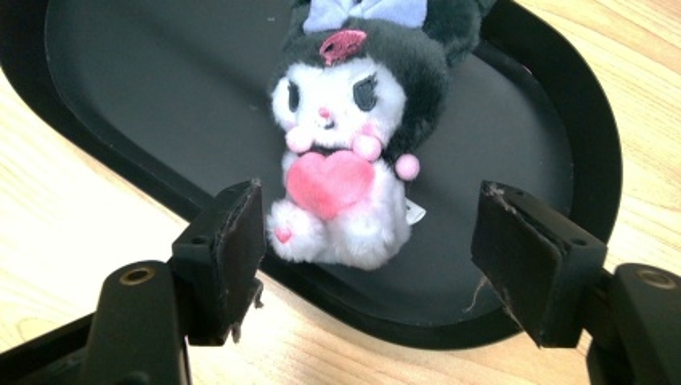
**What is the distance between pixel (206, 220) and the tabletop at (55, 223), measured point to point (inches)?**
That's roughly 6.0 inches.

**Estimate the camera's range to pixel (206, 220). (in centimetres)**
I'd estimate 7.7 centimetres.

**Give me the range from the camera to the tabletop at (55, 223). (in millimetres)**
Approximately 176 millimetres.

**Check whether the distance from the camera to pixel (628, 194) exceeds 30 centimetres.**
no

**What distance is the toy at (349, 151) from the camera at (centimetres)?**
Looks like 12.8 centimetres.

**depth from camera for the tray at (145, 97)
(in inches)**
Looks like 7.1 inches.

